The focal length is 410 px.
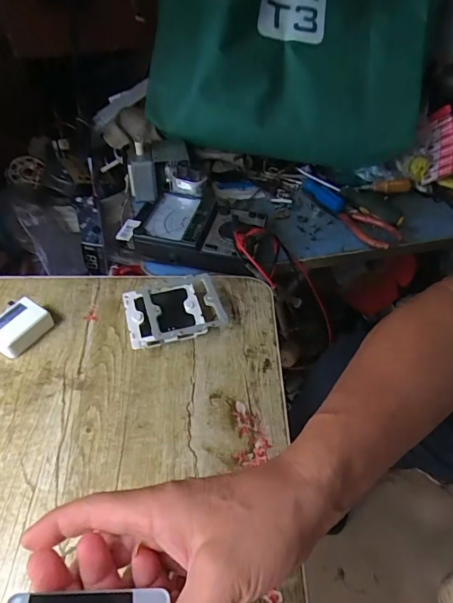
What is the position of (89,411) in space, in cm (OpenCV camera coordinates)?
(-13.8, 11.2, 41.7)

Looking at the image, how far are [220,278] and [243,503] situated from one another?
348 mm

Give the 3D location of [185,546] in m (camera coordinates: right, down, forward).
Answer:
(-0.022, 0.132, 0.223)

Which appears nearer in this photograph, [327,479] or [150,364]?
[327,479]

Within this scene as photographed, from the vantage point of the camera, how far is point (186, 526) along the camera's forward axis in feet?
0.73

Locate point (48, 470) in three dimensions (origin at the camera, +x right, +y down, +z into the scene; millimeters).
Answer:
(-162, 155, 377)

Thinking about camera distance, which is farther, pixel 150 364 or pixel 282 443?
pixel 150 364

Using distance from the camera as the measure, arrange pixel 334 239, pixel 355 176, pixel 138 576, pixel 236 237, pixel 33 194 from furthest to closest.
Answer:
pixel 33 194, pixel 355 176, pixel 334 239, pixel 236 237, pixel 138 576

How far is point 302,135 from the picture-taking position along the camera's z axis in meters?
0.75

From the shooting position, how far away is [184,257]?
1.814 feet

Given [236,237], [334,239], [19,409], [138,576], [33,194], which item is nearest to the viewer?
[138,576]

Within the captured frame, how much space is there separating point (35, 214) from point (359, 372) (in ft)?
2.22

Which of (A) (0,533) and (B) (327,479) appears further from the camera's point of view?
(A) (0,533)

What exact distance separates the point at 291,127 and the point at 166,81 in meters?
0.23

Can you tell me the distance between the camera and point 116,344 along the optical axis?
473mm

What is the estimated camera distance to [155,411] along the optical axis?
1.365ft

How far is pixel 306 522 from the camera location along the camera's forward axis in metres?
0.23

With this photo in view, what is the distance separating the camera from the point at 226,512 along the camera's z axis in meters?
0.22

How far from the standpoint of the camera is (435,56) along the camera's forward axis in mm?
806

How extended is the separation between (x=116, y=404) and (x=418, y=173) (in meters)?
0.61

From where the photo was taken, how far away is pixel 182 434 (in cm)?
40.3

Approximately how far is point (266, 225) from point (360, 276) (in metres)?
0.41

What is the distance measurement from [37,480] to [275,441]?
0.722ft
